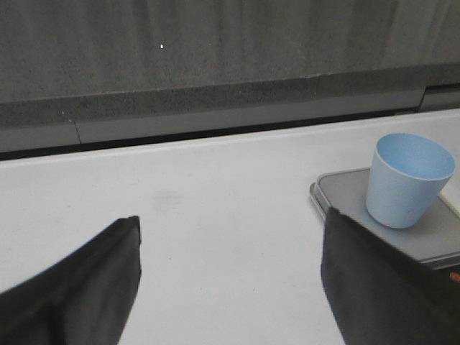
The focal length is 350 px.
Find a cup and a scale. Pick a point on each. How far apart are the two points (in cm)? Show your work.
Cup: pixel (412, 167), depth ≈ 37.8 cm
Scale: pixel (432, 241), depth ≈ 37.2 cm
Offset across the image ≈ 7.9 cm
Depth offset = 37.8 - 37.2 = 0.6 cm
Total distance = √(offset across the image² + depth offset²) = √(7.9² + 0.6²) = 7.9 cm
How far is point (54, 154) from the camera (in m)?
0.55
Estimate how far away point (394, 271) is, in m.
0.08
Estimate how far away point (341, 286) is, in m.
0.10
